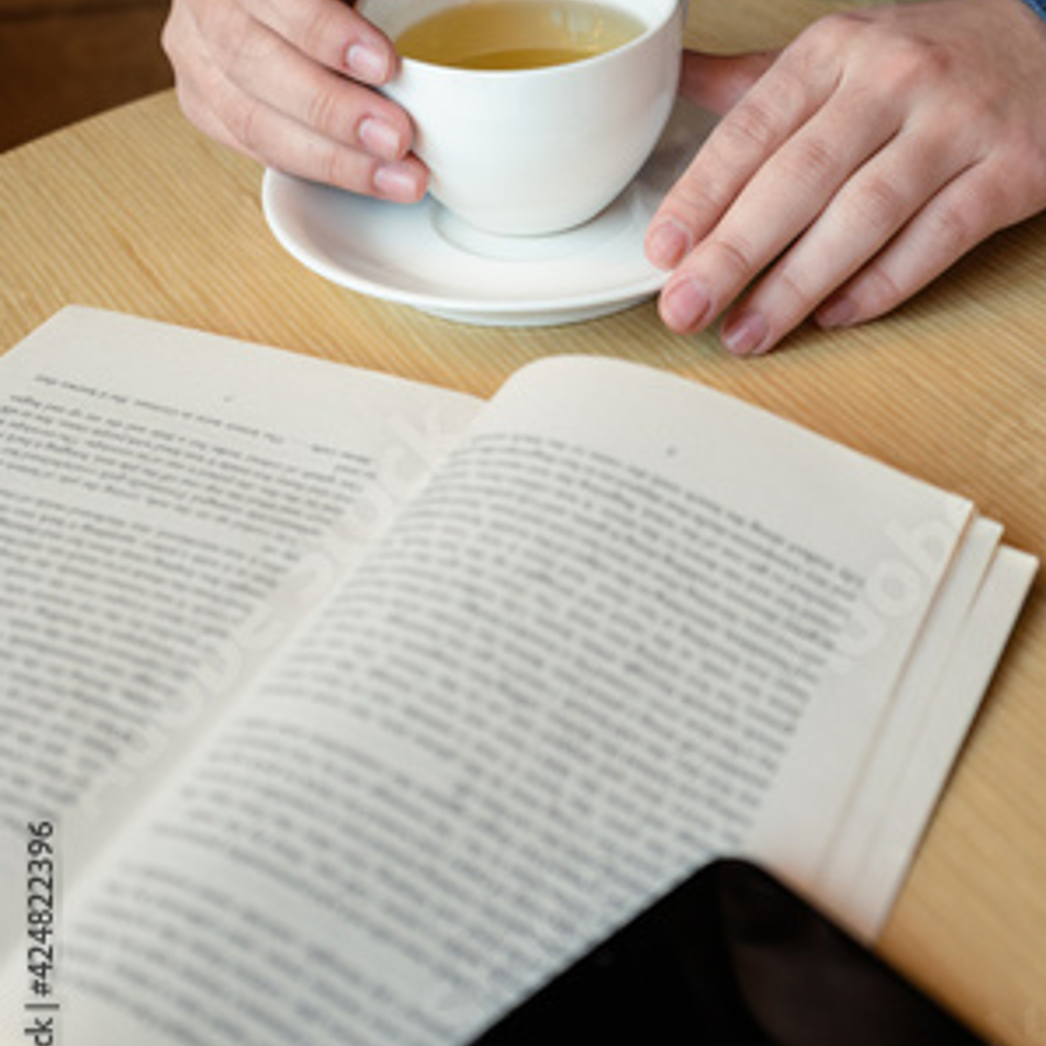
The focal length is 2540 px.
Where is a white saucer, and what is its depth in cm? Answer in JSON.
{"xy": [481, 260], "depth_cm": 86.8}
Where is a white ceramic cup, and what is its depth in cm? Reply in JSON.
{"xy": [536, 106], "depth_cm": 81.6}
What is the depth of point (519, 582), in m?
0.699
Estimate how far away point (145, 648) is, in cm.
71.3
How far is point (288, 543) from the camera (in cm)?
74.8
